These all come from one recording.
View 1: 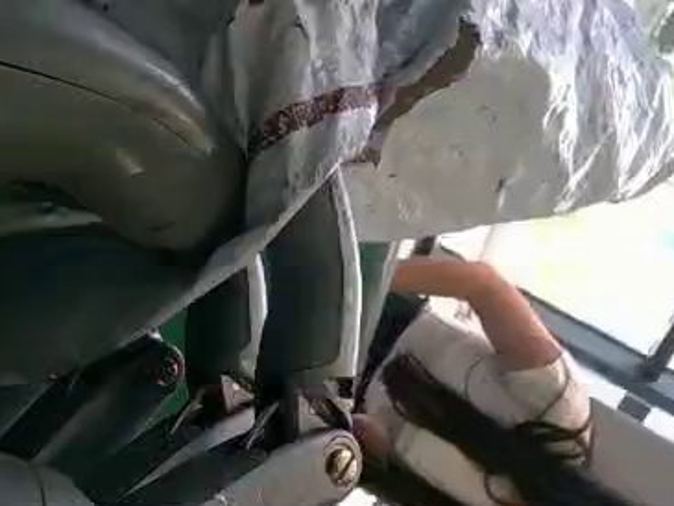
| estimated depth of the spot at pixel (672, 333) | 2.75 meters |
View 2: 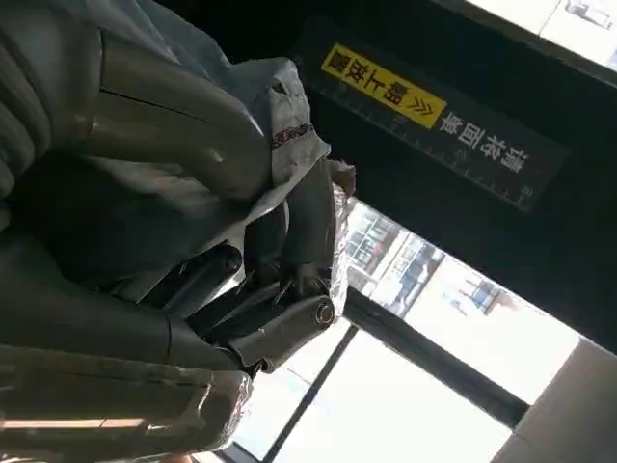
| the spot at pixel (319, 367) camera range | 2.70 meters |
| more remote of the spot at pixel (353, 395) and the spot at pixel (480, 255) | The spot at pixel (353, 395) |
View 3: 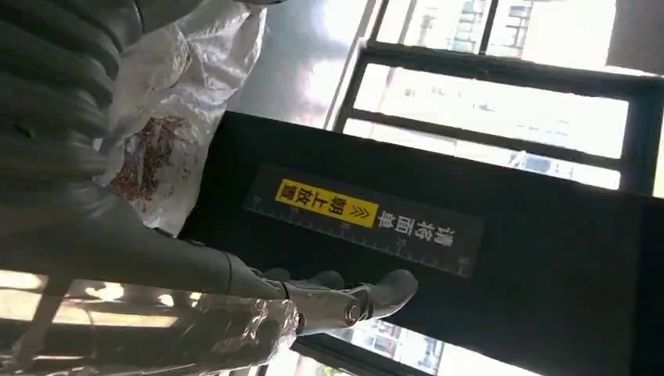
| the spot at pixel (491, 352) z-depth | 0.23 meters |
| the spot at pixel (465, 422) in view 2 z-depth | 2.51 meters |
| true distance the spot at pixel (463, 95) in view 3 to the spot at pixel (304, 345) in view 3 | 2.22 meters |
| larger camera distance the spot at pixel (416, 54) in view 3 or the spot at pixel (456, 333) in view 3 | The spot at pixel (416, 54) in view 3 |
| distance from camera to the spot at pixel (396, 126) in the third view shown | 2.61 meters |
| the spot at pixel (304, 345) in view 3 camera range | 2.53 meters |
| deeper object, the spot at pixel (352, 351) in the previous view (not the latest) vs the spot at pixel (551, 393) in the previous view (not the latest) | The spot at pixel (352, 351) in the previous view (not the latest) |
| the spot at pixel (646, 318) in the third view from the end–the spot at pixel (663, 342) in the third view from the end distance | 0.10 meters |
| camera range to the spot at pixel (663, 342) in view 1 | 2.79 meters |
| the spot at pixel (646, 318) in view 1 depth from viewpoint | 2.83 meters |
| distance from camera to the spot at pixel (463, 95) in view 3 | 2.53 meters |
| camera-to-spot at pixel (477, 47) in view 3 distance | 2.52 meters |
